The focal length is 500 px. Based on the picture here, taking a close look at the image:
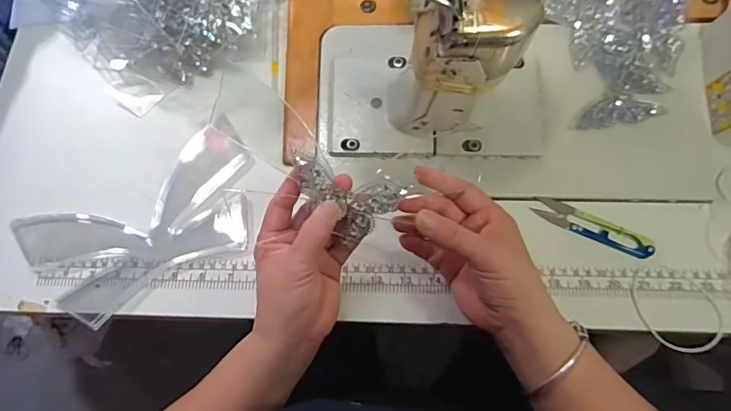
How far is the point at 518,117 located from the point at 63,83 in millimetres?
470

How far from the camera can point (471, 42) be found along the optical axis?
1.026 ft

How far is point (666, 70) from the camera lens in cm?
46.9

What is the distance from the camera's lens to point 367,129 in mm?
475

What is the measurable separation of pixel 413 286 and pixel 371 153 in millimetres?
129

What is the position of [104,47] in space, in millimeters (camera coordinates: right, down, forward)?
(-277, -168, 507)

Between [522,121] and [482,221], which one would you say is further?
[522,121]

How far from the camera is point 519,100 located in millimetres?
481

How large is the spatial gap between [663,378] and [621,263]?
0.825m

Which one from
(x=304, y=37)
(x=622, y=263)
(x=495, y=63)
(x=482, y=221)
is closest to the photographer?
(x=495, y=63)

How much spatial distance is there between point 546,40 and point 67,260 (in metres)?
0.500

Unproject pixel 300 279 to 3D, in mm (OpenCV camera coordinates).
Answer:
(-47, 52, 357)

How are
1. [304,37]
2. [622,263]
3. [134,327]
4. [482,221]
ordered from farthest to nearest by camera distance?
[134,327]
[304,37]
[622,263]
[482,221]

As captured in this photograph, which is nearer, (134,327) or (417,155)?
(417,155)

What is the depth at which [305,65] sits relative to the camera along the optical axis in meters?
0.496

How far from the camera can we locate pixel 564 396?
0.368m

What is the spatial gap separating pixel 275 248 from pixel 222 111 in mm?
191

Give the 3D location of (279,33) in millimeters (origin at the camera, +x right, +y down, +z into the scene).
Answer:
(-94, -186, 528)

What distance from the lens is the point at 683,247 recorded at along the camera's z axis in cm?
45.3

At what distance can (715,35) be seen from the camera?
0.468 m

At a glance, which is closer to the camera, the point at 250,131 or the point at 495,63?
the point at 495,63

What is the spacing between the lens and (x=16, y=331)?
3.792 ft

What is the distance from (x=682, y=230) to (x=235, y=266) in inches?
15.79
